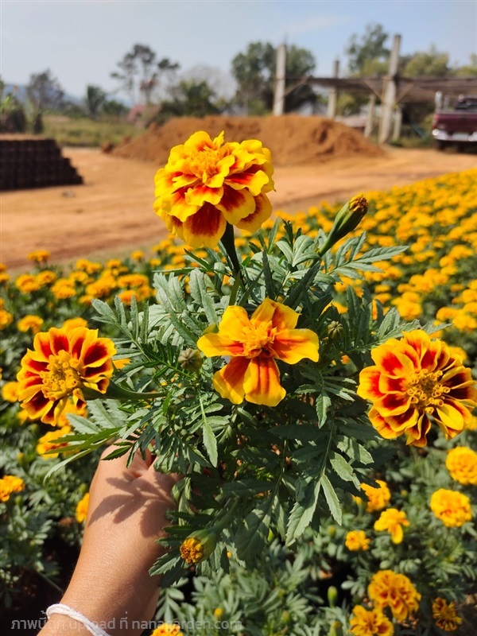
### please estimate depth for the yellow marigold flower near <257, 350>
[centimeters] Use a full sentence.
Along the camera's viewing axis, the yellow marigold flower near <257, 350> is 27.6 cm out.

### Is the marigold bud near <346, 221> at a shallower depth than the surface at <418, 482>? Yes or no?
Yes.

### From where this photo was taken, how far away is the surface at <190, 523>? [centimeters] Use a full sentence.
As far as I can tell, the surface at <190, 523> is 28.9 cm from the camera.

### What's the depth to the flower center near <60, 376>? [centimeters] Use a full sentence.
The distance from the camera to the flower center near <60, 376> comes out to 27.8 cm.

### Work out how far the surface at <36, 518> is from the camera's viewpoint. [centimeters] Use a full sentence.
The surface at <36, 518> lies at roughly 35.2 cm from the camera.

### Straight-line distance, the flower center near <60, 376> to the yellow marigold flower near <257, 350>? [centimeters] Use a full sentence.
The straight-line distance between the flower center near <60, 376> and the yellow marigold flower near <257, 350> is 8.5 cm.

